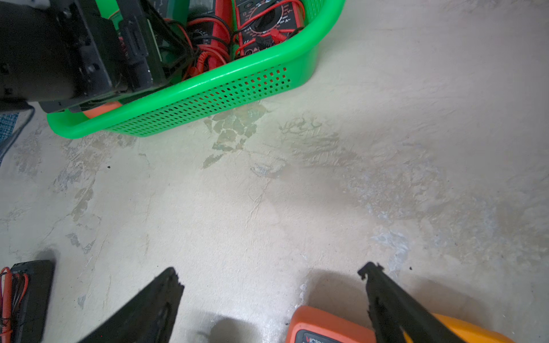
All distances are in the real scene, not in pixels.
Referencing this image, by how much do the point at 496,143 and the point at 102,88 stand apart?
35.3 centimetres

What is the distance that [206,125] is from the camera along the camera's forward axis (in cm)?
29.2

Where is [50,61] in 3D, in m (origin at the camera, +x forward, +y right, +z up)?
(0.128, -0.153, 0.070)

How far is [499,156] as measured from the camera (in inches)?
7.26

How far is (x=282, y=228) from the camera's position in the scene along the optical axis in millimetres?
226

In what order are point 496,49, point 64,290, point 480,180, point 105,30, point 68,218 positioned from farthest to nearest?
point 68,218 → point 64,290 → point 496,49 → point 480,180 → point 105,30

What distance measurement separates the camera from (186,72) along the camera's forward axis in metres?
0.229

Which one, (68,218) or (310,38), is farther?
(68,218)

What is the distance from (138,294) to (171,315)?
0.023 m

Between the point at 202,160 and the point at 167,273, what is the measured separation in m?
0.208

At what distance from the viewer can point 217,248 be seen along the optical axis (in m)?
0.243

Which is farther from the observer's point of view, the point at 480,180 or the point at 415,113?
the point at 415,113

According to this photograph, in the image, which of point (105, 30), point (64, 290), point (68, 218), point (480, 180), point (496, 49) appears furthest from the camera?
point (68, 218)

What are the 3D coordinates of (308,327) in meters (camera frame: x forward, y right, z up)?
(0.156, 0.027, -0.117)

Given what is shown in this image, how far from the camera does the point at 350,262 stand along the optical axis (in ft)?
0.654

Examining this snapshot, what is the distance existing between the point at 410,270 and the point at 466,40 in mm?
238

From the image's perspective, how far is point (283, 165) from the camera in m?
0.243

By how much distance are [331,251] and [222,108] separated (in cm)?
21.6

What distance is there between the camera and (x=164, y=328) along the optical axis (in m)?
0.084

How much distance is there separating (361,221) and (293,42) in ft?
0.580

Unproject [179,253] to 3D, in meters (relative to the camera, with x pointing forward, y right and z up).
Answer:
(0.257, -0.128, -0.103)

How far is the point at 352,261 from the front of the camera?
0.653 feet

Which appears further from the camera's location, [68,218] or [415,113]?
[68,218]
